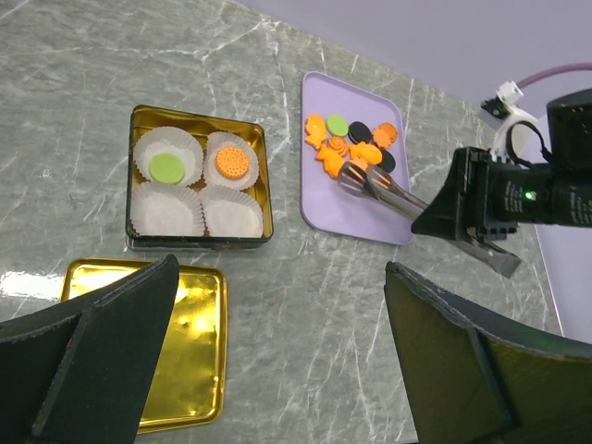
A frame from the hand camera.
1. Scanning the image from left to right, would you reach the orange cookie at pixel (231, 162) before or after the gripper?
before
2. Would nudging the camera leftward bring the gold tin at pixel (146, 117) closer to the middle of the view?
yes
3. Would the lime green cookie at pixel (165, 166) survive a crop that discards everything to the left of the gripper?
no
